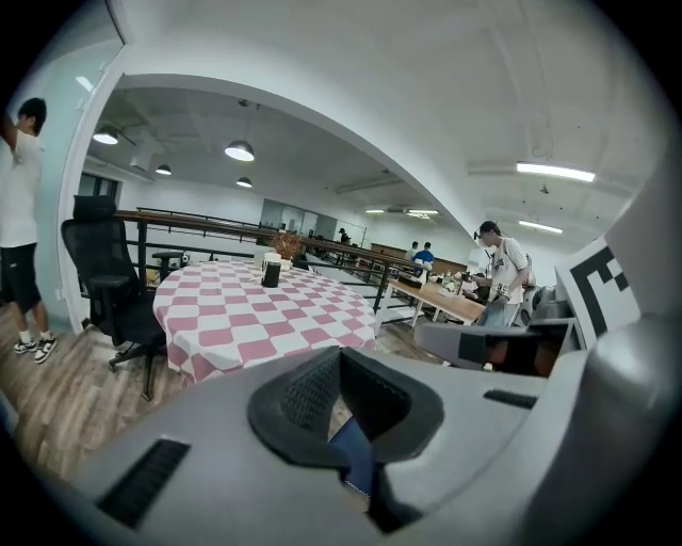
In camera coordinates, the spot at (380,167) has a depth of 4171 mm.
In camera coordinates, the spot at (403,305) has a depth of 2697 mm.
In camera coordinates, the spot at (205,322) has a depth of 351 mm.
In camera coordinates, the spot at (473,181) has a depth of 3065 mm.
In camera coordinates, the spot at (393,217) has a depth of 6187 mm.
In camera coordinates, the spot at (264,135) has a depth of 3263 mm.
